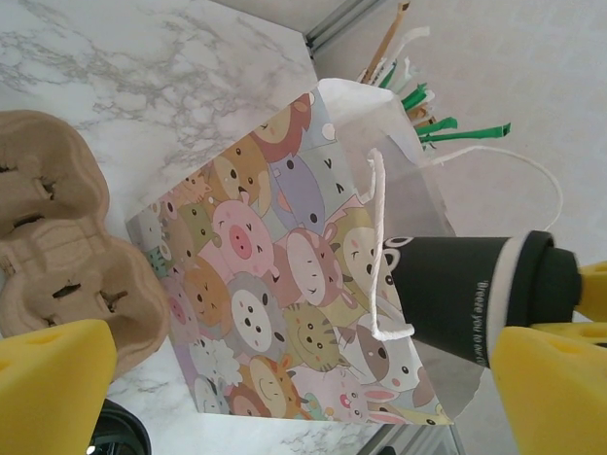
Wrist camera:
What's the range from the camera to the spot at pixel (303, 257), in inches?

9.8 inches, roughly.

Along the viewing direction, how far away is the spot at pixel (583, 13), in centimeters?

I'd estimate 53.0 centimeters.

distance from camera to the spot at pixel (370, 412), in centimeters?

Somewhere near 24.6 centimeters.

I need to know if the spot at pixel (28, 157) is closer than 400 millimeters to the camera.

Yes

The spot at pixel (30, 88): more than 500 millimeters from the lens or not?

No

